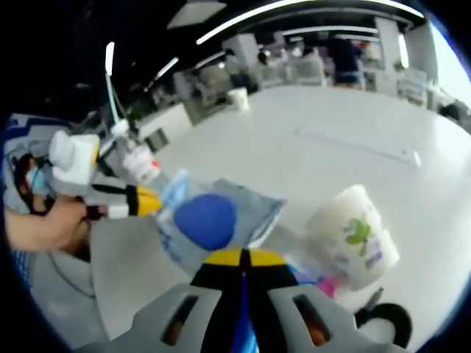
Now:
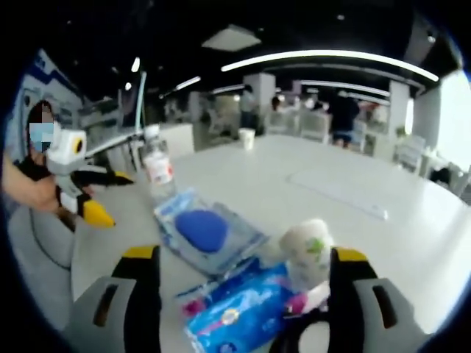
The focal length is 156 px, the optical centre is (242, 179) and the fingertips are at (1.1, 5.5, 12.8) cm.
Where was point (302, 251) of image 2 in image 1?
[341, 241]
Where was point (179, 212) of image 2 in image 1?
[176, 205]
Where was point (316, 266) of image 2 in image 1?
[363, 262]
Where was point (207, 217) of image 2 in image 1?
[210, 201]
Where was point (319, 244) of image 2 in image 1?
[363, 228]
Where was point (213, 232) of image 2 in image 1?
[219, 218]
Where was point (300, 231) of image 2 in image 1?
[333, 211]
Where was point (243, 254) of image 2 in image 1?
[255, 235]
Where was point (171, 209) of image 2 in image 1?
[166, 204]
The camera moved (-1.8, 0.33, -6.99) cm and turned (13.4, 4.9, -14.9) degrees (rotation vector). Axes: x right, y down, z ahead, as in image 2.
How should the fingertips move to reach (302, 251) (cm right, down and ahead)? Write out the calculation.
Match in image 1: (341, 241)
Lens distortion: large, but it has little effect on this depth
Without the rotation = (341, 241) rotated by (-13.4, -4.9, 14.9) degrees = (311, 309)
Disparity in y = 309 - 251 = 58 px
Pixels from centre = 309 - 179 = 130 px
Depth = (focal length * move down - pixels from centre * move ahead) / disparity = (156 * 0.33 - 130 * (-6.99)) / 58 = (51.48 - (-908.7)) / 58 = 960.18 / 58 = 16.6 cm
Right of the camera ≈ 7.3 cm
Down from the camera ≈ 8.8 cm
From the fingertips = (right, down, depth) - fingertips = (7.3, 8.8, 16.6) - (1.1, 5.5, 12.8) = (6.2, 3.3, 3.8) cm
Between the fingers? no
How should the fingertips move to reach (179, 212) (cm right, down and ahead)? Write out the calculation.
Match in image 1: (176, 205)
Lens distortion: small
Without the rotation = (176, 205) rotated by (-13.4, -4.9, 14.9) degrees = (145, 224)
Disparity in x = 145 - 179 = -34 px
Pixels from centre = 145 - 242 = -97 px
Depth = (focal length * move right - pixels from centre * move ahead) / disparity = (156 * (-1.8) - (-97) * (-6.99)) / (-34) = (-280.8 - 678.03) / (-34) = -958.83 / (-34) = 28.2 cm
Right of the camera ≈ -12.4 cm
Down from the camera ≈ 6.4 cm
From the fingertips = (right, down, depth) - fingertips = (-12.4, 6.4, 28.2) - (1.1, 5.5, 12.8) = (-13.5, 0.9, 15.4) cm
Between the fingers? no
